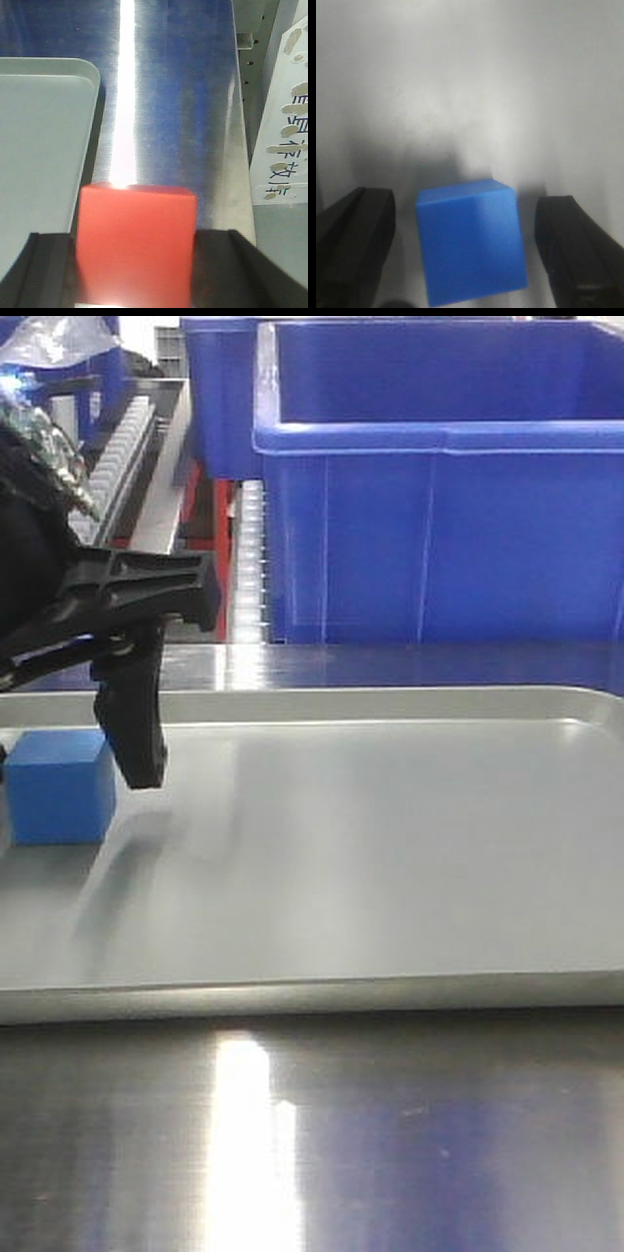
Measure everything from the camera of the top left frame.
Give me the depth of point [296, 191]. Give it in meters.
Roughly 1.115 m from the viewpoint.

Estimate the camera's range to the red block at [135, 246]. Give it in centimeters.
Looks like 10.2 cm.

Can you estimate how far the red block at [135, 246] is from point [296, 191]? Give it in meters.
About 1.091 m.

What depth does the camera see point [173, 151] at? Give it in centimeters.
Roughly 34.8 cm from the viewpoint.

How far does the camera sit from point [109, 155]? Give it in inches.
13.6 in, roughly.

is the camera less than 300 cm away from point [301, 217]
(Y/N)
Y

